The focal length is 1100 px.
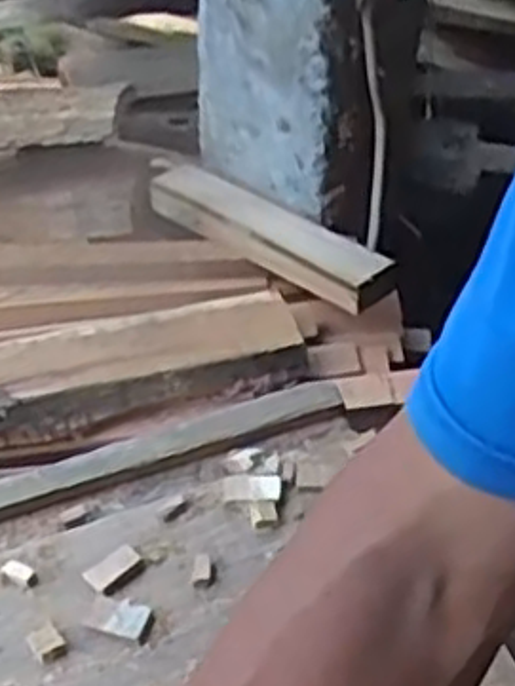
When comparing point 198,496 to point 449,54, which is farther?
point 449,54

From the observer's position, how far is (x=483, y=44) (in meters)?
1.270

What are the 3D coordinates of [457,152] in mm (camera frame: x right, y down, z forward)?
(225, -212, 1254)

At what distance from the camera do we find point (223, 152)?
3.675ft

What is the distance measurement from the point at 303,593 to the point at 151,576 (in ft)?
0.840

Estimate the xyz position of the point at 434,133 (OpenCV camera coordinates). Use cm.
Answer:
(19.6, -22.9, 123.5)

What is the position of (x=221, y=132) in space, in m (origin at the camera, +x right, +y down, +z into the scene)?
(-0.032, -0.200, 1.100)

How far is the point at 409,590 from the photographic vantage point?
343 millimetres

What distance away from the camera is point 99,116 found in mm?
1098

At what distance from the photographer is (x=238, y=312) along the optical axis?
3.200 ft

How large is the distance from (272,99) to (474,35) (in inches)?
14.49

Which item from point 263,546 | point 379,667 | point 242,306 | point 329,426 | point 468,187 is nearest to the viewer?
point 379,667

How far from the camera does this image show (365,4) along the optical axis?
3.068 ft

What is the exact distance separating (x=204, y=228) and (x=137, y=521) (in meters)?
0.506

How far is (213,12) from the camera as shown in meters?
1.016

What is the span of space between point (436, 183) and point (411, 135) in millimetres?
60

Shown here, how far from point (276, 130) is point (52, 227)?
24.3cm

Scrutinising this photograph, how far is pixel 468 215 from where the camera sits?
1.248 meters

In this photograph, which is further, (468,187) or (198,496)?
(468,187)

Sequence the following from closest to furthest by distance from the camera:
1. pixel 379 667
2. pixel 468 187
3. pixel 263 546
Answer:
pixel 379 667, pixel 263 546, pixel 468 187

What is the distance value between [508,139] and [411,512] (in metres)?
1.018

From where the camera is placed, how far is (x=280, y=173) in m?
1.072
